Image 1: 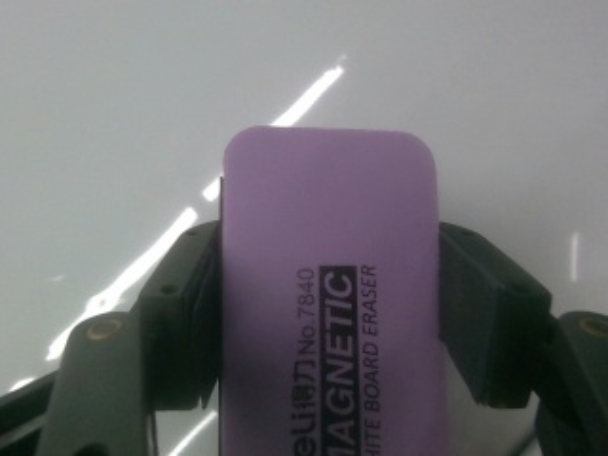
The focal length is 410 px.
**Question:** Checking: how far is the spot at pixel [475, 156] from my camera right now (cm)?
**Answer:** 13.0 cm

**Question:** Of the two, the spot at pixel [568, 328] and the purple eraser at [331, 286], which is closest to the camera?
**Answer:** the spot at pixel [568, 328]

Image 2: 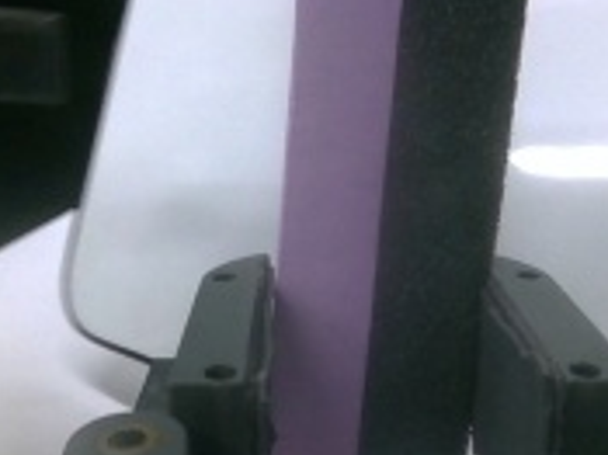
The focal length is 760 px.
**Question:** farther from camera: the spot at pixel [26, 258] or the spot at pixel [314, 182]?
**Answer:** the spot at pixel [26, 258]

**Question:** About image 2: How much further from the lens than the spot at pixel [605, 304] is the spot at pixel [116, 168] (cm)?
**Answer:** 15.2 cm

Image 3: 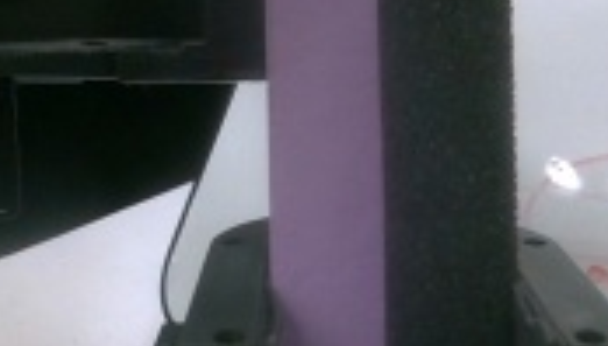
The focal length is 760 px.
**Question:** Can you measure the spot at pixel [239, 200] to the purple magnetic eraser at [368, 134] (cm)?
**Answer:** 23.2 cm

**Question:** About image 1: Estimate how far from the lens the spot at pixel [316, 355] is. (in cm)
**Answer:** 8.2 cm

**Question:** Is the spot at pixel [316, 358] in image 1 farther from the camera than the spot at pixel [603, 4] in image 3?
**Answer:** no

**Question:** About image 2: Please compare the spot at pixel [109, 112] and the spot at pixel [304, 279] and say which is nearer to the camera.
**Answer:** the spot at pixel [304, 279]

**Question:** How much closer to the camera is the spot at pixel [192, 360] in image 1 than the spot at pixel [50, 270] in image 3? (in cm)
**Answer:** 39.5 cm

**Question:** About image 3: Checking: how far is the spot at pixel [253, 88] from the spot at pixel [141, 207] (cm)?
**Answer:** 23.0 cm

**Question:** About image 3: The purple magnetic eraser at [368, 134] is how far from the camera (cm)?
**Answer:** 8.4 cm

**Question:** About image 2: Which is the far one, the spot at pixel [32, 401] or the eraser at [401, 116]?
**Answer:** the spot at pixel [32, 401]

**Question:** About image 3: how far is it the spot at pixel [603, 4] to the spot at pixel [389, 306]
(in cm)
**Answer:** 17.1 cm

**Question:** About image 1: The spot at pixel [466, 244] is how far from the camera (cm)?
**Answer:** 8.4 cm

